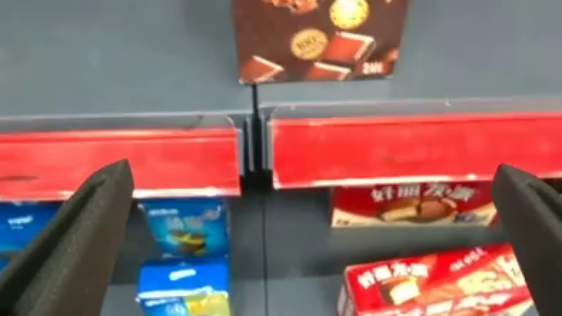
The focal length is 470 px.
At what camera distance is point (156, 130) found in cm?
26.9

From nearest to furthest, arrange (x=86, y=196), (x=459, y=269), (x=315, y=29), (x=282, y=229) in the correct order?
(x=86, y=196) < (x=315, y=29) < (x=459, y=269) < (x=282, y=229)

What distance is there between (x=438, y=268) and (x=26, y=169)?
1.478 feet

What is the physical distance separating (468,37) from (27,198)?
0.969 feet

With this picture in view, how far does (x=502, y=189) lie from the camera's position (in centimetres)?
12.0

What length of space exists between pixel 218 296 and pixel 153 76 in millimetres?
299

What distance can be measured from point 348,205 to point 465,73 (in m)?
0.381

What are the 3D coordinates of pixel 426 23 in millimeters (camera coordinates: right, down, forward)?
(99, -91, 323)

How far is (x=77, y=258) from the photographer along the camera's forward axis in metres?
0.090

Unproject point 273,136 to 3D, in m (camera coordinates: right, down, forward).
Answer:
(-0.004, -0.012, 0.277)

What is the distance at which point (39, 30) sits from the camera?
31.6cm

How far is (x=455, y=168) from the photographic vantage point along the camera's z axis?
0.967ft

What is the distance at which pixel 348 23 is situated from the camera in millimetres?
266

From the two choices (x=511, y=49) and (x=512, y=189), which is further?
(x=511, y=49)

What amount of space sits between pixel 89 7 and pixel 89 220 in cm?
27.9

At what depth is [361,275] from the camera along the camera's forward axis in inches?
21.11

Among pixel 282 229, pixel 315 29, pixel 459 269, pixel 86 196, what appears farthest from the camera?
pixel 282 229

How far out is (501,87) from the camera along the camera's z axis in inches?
11.01

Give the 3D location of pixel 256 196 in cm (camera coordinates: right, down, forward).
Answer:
(-3.8, 6.2, 72.6)

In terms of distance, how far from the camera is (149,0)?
1.116 feet

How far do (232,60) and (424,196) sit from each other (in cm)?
42.4

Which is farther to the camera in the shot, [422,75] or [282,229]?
[282,229]

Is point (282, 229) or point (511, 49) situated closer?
point (511, 49)
